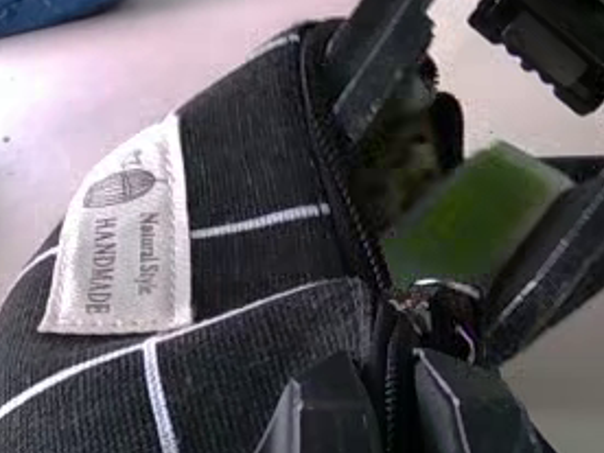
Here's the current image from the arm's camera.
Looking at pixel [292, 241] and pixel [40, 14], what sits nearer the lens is pixel [292, 241].
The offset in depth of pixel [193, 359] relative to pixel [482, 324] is -2.6 centimeters.
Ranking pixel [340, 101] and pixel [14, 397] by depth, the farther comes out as pixel [340, 101].
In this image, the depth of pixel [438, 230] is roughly 17.0 centimeters.
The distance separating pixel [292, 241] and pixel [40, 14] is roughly 55.7 centimeters.
